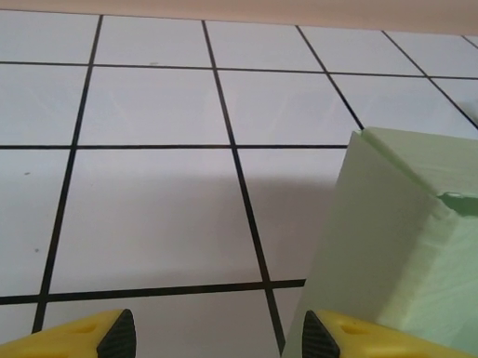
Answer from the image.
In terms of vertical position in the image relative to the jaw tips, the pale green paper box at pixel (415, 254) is further up.
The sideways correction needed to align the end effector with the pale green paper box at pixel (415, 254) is 37 millimetres to the right.
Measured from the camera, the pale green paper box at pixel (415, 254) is 70 millimetres away.
